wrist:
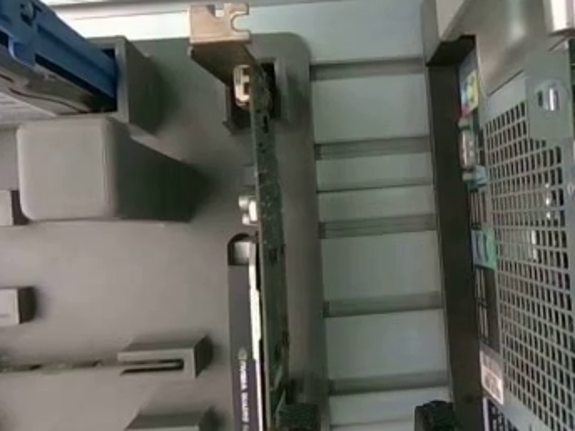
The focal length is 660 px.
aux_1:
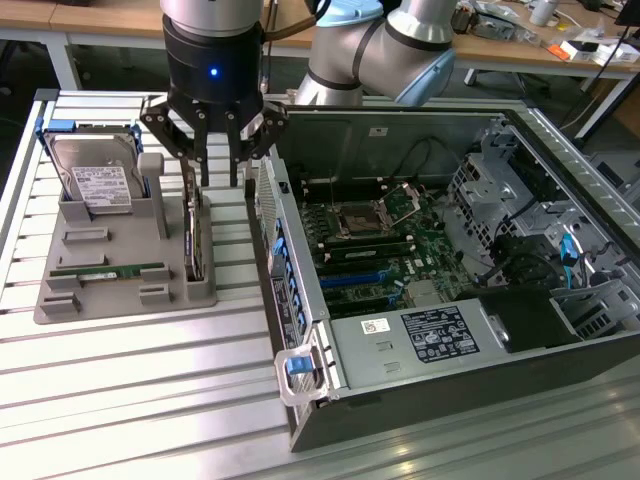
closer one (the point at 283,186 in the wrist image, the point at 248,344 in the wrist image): The point at 248,344 in the wrist image
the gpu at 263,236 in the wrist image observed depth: 248mm
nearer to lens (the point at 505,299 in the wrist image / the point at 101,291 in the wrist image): The point at 505,299 in the wrist image
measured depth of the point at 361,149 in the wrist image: 325mm
